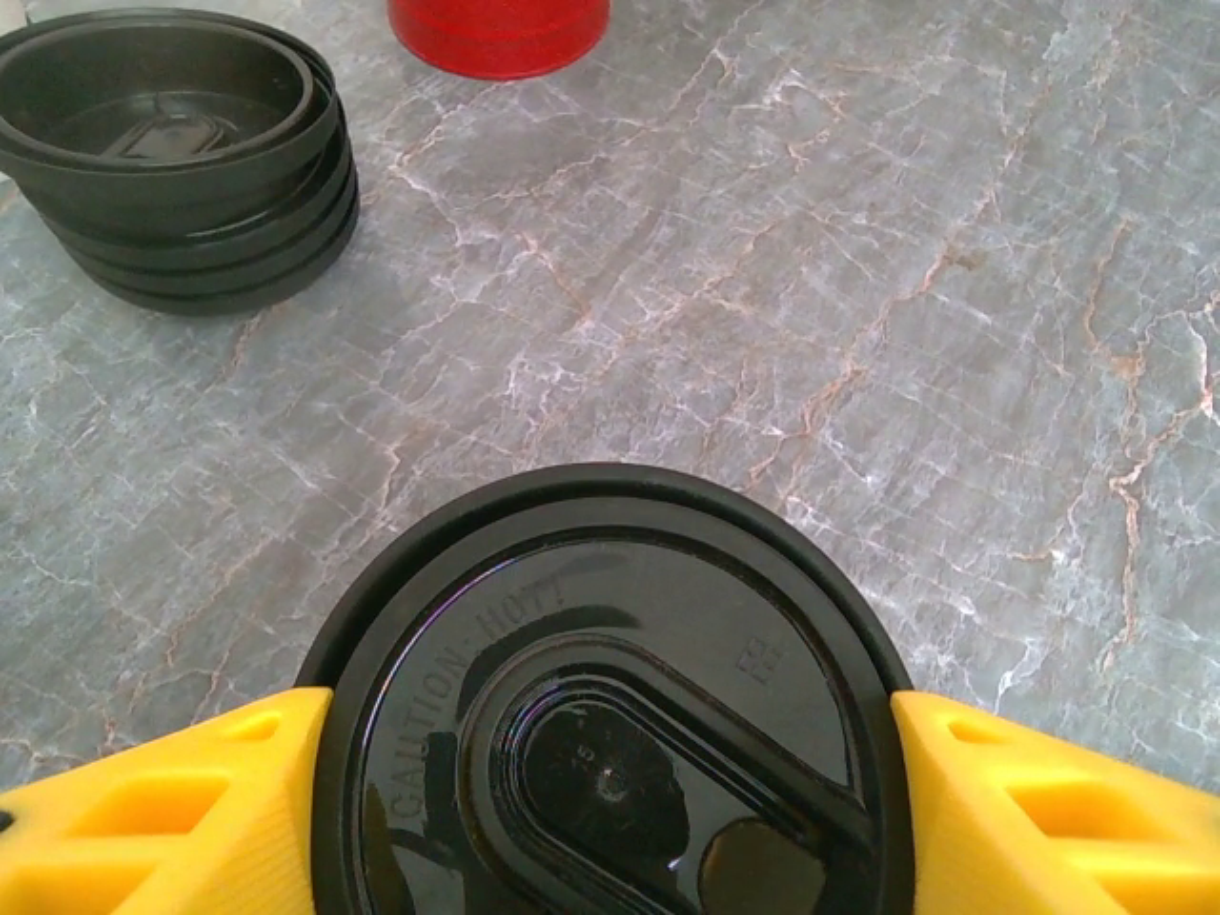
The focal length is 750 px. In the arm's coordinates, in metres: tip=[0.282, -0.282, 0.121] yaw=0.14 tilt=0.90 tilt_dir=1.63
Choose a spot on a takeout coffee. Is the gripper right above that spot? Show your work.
Takeout coffee: pixel (610, 725)
Spot straight below the gripper: (610, 736)
Offset right in the image ~ 0.000 m
Offset up in the image ~ 0.000 m
Image right, in the arm's axes = (cos(yaw), sin(yaw)) = (cos(0.14), sin(0.14)) = (0.990, 0.140)
Image up, in the arm's axes = (-sin(yaw), cos(yaw)) = (-0.140, 0.990)
Move = offset right * image right + offset up * image up = 0.000 * (0.990, 0.140) + 0.000 * (-0.140, 0.990) = (0.000, 0.000) m
Goal = tip + move = (0.282, -0.282) + (0.000, 0.000) = (0.282, -0.282) m
Length of the move = sqrt(0.000**2 + 0.000**2) = 0.000 m
Lined up (within 0.02 m)? 0.000 < 0.02, so yes
